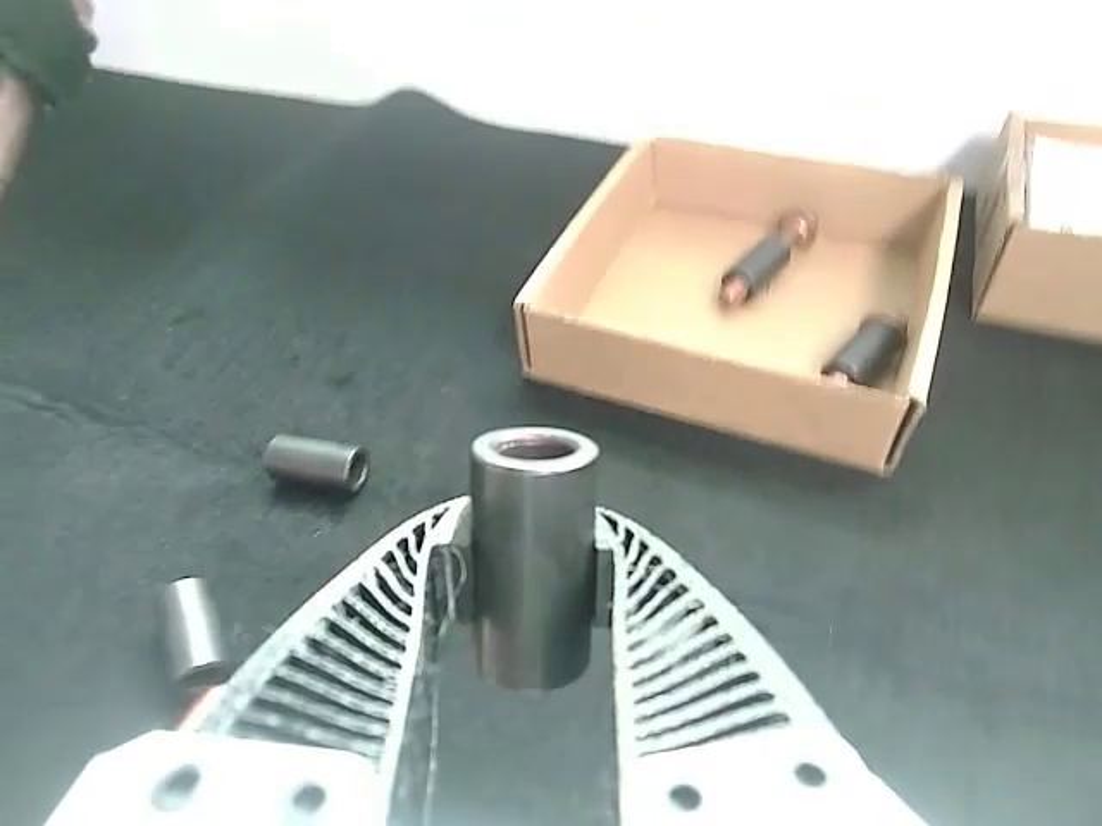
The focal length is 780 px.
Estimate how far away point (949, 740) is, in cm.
22.8
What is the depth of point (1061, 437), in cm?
29.8
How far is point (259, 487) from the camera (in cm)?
30.1
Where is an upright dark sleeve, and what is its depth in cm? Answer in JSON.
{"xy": [536, 551], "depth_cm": 11.9}
